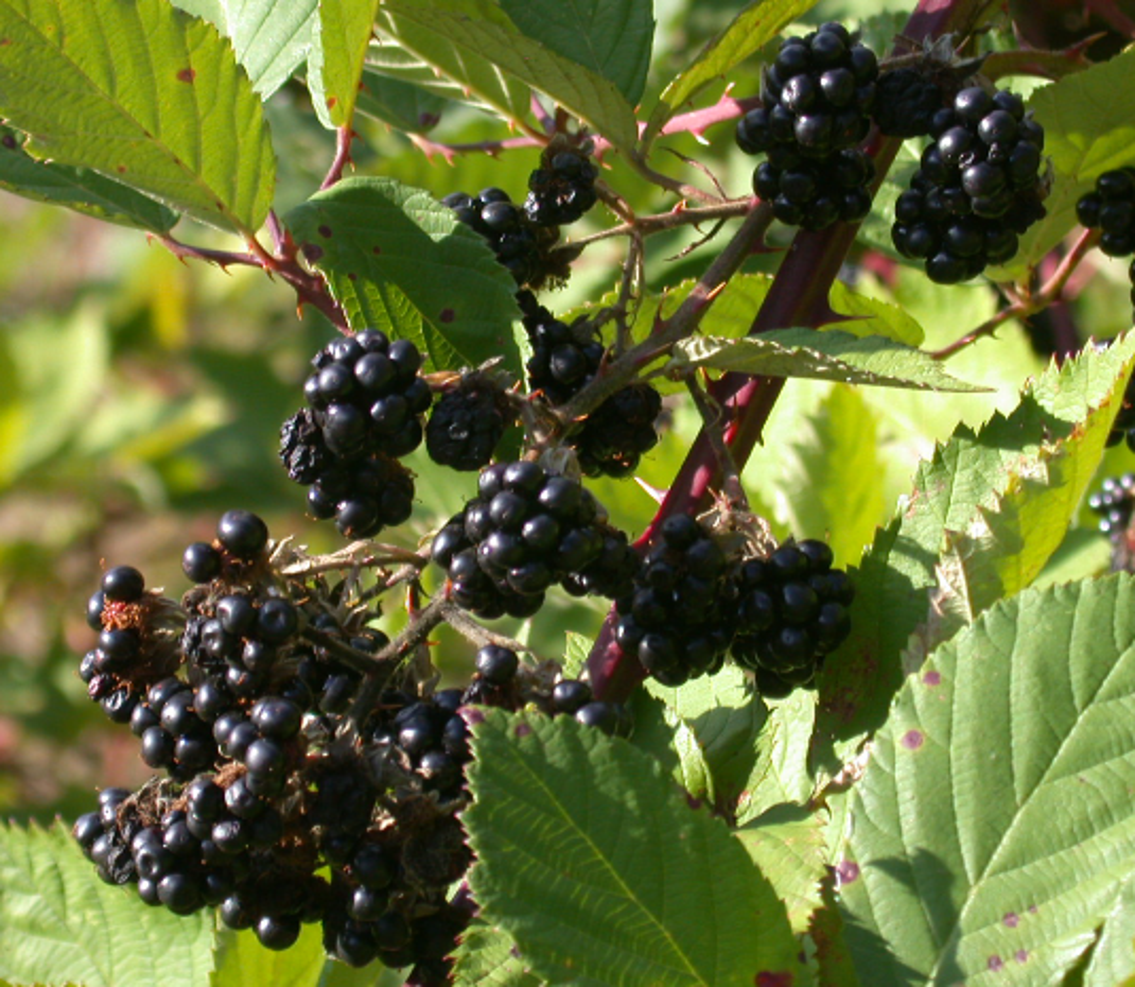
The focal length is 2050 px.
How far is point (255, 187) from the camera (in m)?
0.27
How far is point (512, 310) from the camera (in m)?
0.27
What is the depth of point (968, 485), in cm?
26.4
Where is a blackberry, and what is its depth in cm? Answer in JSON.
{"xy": [529, 542], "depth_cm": 23.1}
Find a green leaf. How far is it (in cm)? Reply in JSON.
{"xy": [819, 359], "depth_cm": 23.2}
